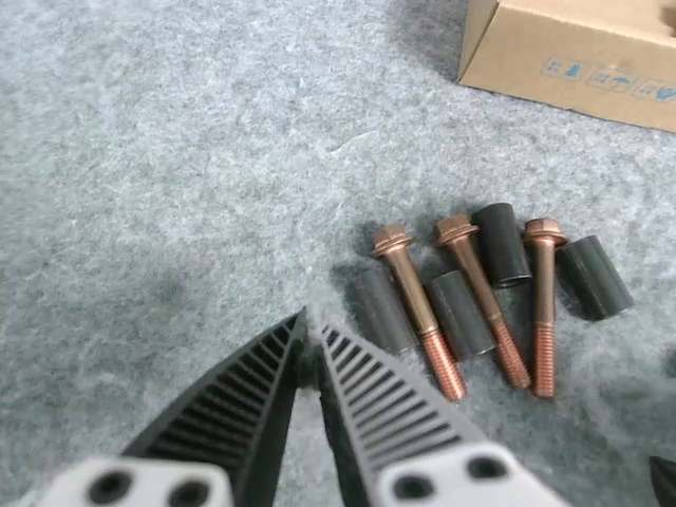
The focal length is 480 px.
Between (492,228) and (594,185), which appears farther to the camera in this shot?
(594,185)

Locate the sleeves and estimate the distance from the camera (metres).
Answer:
[459,314], 0.184 metres

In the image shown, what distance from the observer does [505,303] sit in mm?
201

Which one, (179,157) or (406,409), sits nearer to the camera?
(406,409)

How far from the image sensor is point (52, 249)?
0.19m

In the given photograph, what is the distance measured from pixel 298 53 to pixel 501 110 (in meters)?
0.10

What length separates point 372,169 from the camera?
0.22m

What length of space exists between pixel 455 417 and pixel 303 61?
19.6 centimetres

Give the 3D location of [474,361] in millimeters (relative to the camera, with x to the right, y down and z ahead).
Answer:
(55, 44, 191)

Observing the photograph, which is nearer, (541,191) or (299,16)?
(541,191)

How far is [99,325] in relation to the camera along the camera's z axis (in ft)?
0.59

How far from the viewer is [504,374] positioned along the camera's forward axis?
7.50 inches

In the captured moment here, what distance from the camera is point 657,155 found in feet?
0.77

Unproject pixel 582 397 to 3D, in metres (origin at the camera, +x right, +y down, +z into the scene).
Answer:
(0.097, 0.057, 0.190)

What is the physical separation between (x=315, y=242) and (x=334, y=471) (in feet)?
0.29

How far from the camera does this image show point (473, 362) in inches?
7.53

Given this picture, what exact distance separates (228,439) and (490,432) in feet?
0.42

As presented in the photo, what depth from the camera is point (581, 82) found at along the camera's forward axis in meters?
0.22
